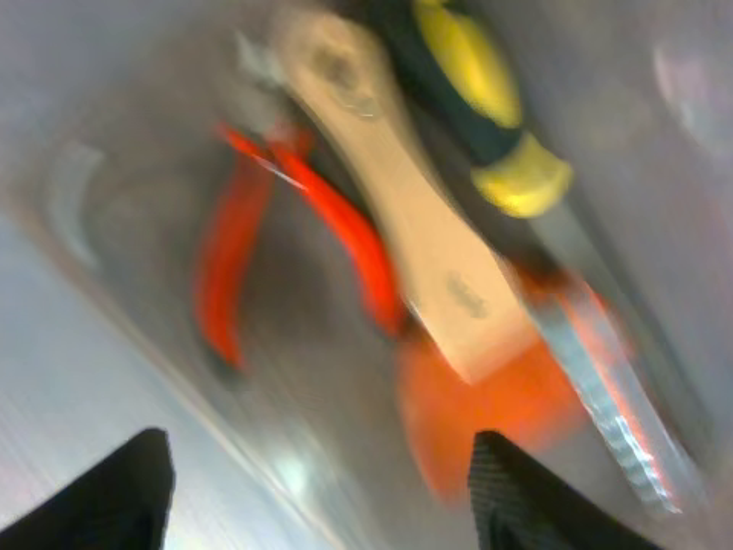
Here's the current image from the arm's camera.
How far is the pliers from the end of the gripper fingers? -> 10.8 centimetres.
